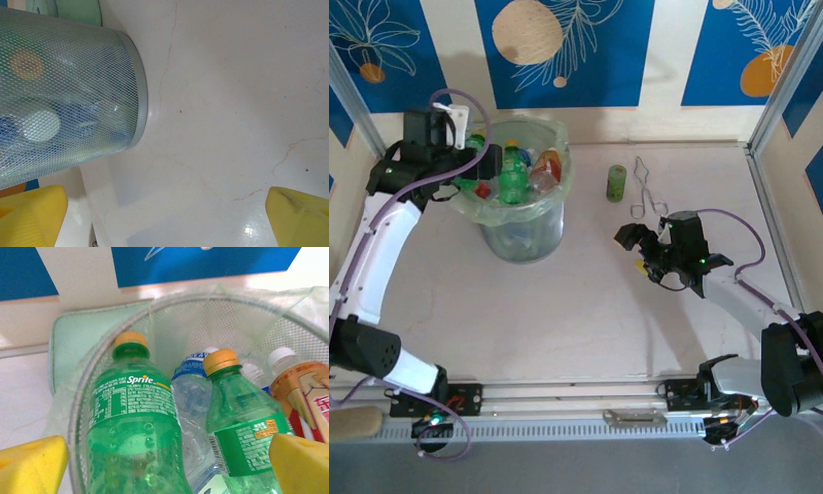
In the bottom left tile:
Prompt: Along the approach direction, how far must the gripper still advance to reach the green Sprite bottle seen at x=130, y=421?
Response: roughly 26 mm

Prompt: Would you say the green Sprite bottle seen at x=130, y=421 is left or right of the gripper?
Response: left

